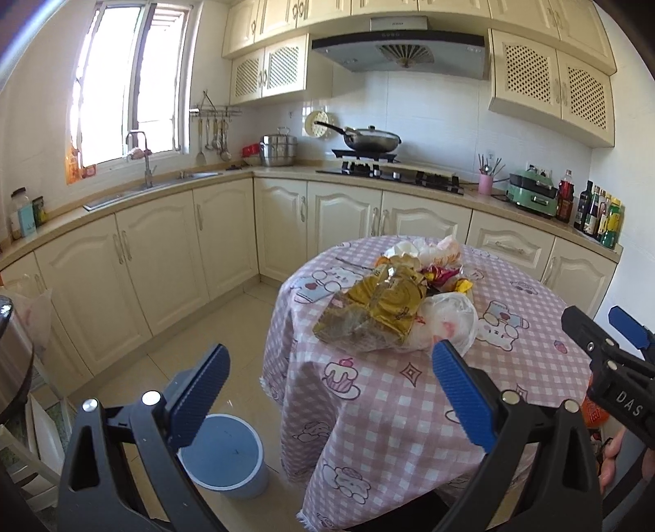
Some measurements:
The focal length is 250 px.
The crumpled gold foil bag at [380, 310] and the blue waste bin at [223, 460]: which one is nearer to the camera? Reply in plain English.

Looks like the crumpled gold foil bag.

Checking: how far is the point at [258, 172] from my camera right now in centimetres? A rough figure will do. Reply in plain English.

I'd estimate 137 cm.

Compared with the point at [350, 185], is the point at [367, 404] closer to the camera? Write 1 for yes and 0 for no.

1

Find the distance between the point at [222, 473] and the camera. Give it in centimetres. A rough figure will do. Reply in plain English.

The point at [222, 473] sits about 58 cm away.

Could you check if the point at [356, 200] is closer to the camera than 50 cm? Write 1 for yes and 0 for no.

0

